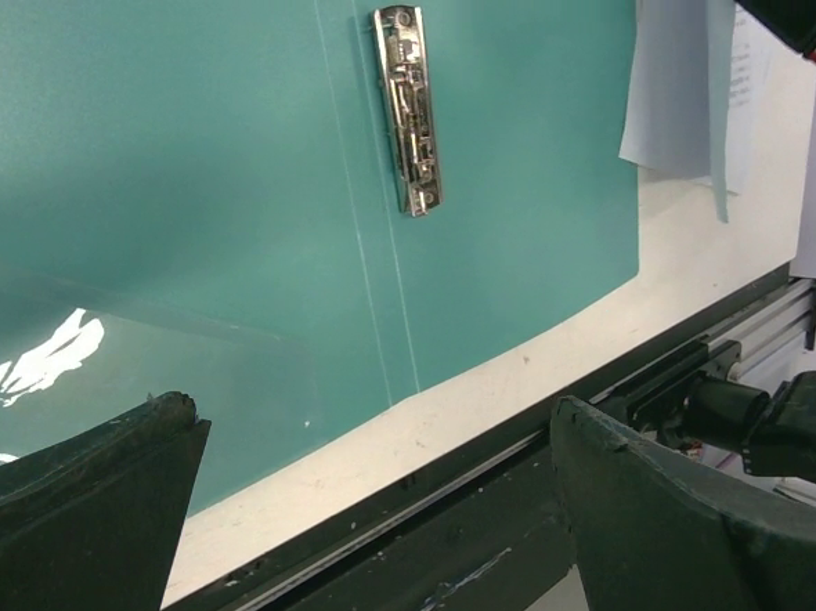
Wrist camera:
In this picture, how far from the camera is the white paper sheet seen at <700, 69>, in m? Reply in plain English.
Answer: Estimated at 0.47 meters.
